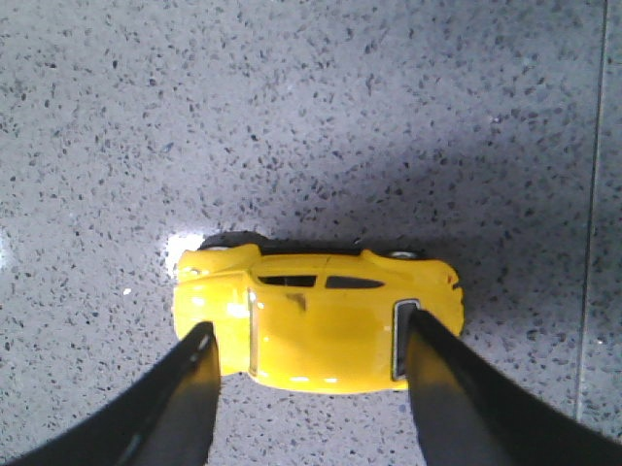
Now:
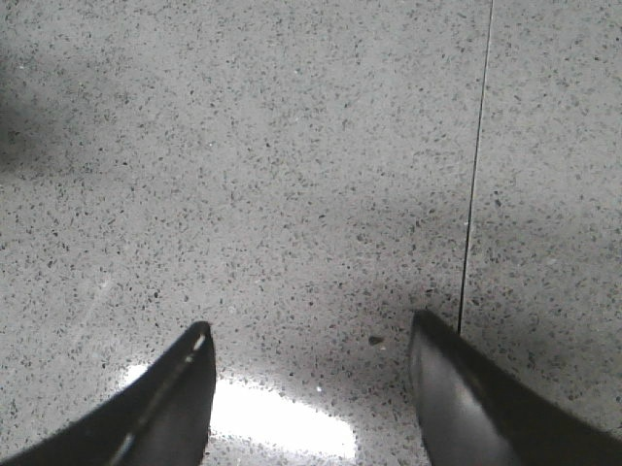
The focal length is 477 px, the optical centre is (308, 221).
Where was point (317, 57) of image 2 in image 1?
out of view
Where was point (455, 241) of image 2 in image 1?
[568, 255]
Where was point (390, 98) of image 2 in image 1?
[441, 23]
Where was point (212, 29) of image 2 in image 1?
out of view
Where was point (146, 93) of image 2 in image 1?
[47, 78]
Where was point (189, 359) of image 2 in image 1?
on the gripper
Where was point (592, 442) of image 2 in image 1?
on the gripper
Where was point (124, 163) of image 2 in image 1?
[53, 197]
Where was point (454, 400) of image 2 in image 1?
on the gripper
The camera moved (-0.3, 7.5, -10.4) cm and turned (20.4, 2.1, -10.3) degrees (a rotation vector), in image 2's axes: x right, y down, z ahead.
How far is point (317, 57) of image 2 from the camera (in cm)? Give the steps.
Same point in image 1: out of view, so can't triangulate
Depth by eye ≈ 29.5 cm
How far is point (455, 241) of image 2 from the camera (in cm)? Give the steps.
Same point in image 1: (568, 255)
Lens distortion: small
With the camera's turn undone = (568, 255) rotated by (-20.4, -2.1, 10.3) degrees = (546, 486)
Disparity in y = 486 - 241 = 245 px
Pixels from centre = 486 - 221 = 265 px
Depth = (focal length * move down - pixels from centre * move ahead) / disparity = (477 * 7.5 - 265 * (-10.4)) / 245 = (3577.5 - (-2756)) / 245 = 6333.5 / 245 = 25.9 cm
